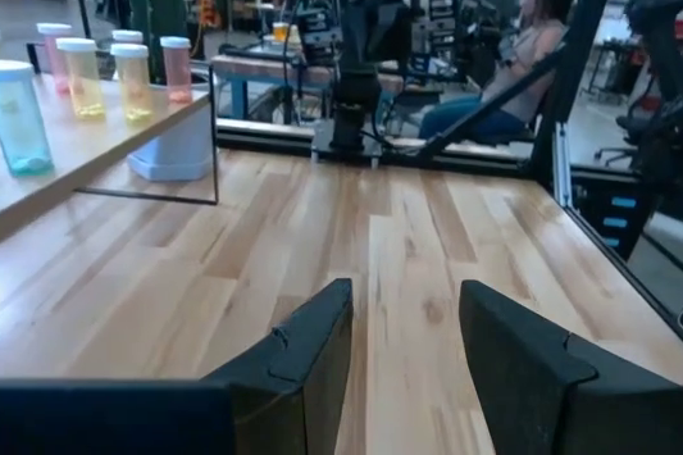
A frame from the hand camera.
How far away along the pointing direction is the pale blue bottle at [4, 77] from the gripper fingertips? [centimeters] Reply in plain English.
Measured along the approach axis, the fingertips are short of the pale blue bottle at [4, 77] by 14.3 cm.

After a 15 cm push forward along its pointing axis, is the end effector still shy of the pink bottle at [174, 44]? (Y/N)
Y

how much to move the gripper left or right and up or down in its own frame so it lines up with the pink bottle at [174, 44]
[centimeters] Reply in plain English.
Aligning the claw with the pink bottle at [174, 44] in the gripper's own frame takes 20.9 cm to the left and 8.7 cm up.

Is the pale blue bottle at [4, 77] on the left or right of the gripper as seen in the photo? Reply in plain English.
Aligning the TCP with the pale blue bottle at [4, 77] requires a shift to the left.

